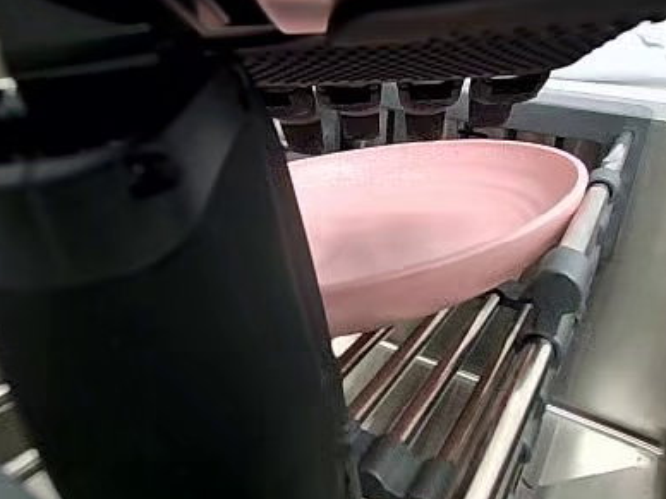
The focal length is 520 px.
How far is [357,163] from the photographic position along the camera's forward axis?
0.886 feet

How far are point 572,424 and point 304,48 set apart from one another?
318 millimetres

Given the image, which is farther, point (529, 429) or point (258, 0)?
point (529, 429)

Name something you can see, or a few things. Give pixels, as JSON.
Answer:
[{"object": "dish", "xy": [445, 215]}]

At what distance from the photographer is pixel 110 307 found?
51 millimetres

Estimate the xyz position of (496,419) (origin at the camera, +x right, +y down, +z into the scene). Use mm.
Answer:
(36, 37, 113)

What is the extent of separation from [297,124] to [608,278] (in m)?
0.21

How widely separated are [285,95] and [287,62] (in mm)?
42

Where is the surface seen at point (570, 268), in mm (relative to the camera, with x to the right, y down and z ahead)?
(65, 5, 135)

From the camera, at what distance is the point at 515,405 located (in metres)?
0.11

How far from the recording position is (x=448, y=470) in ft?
0.35

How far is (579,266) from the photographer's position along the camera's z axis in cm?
13.8

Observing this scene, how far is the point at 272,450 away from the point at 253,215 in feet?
0.09

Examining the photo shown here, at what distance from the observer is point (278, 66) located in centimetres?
7.2

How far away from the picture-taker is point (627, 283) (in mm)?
268

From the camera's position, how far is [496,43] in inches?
2.67

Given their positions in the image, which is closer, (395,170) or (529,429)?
(529,429)

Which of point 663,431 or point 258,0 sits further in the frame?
point 663,431
